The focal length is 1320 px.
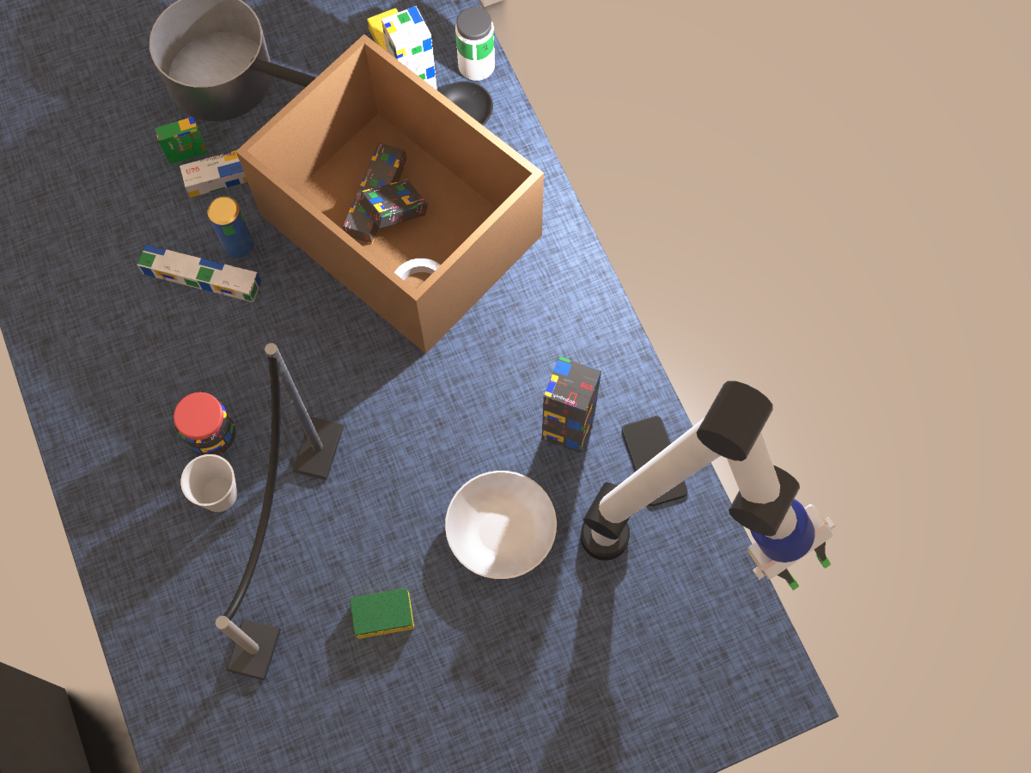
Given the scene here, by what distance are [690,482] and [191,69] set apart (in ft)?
3.908

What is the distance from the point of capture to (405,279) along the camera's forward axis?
229.0 cm

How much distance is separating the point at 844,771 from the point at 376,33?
6.071 feet

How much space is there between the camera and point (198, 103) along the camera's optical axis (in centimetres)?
235.2

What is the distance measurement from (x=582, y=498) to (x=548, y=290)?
37.7 cm

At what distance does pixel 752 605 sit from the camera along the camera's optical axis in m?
2.091

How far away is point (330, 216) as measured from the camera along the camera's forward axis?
2335mm

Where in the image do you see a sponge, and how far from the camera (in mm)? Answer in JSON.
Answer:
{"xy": [381, 613], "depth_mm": 2053}

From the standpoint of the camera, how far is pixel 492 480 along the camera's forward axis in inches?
83.99

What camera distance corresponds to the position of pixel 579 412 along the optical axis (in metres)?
2.002

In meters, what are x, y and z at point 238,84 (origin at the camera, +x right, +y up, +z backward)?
(-0.489, 0.533, -2.326)

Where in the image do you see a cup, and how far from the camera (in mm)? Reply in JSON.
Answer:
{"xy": [210, 483], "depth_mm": 2163}

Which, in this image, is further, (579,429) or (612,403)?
(612,403)

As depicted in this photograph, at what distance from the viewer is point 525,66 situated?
11.614ft

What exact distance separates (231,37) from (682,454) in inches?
54.71

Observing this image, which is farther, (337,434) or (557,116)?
(557,116)

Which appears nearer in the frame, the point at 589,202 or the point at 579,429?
the point at 579,429

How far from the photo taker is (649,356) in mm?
2241

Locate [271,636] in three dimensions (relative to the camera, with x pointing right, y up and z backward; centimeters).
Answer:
(-38.3, -39.1, -206.3)
